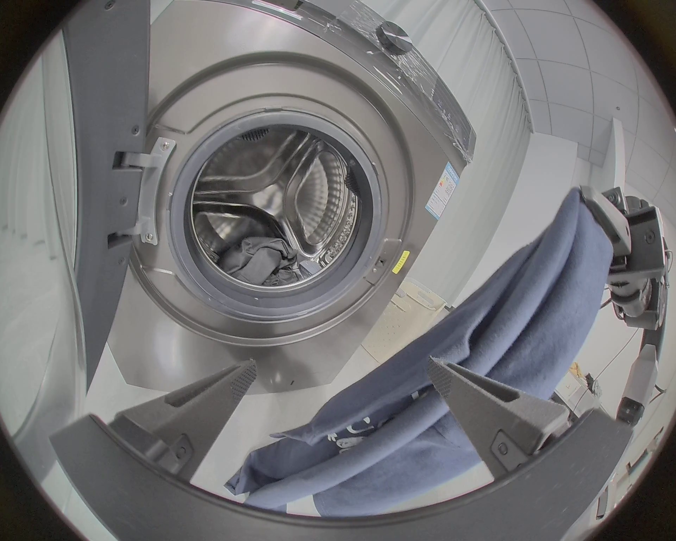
What's the range from the camera to pixel <390, 181>, in cm? Leave out the unit.
28.3

Tell me the depth offset from pixel <379, 171> to pixel <406, 257>. Give it in cm. Leave out the unit.
11.5

Of pixel <402, 192> and pixel <227, 168>, which has the smaller depth?
pixel <402, 192>

How far back from the lens is pixel <254, 400>, in cm? Leave out the unit.
40.7

Estimate the true distance between pixel <227, 168> and pixel <344, 312>. Give it in cm. Leave out the unit.
46.5

Please estimate how far pixel <254, 400> lies from pixel <402, 192>. Give it in cm. Leave out the unit.
61.6

Camera distance of pixel <344, 312>, in cm? Leave out the unit.
39.2

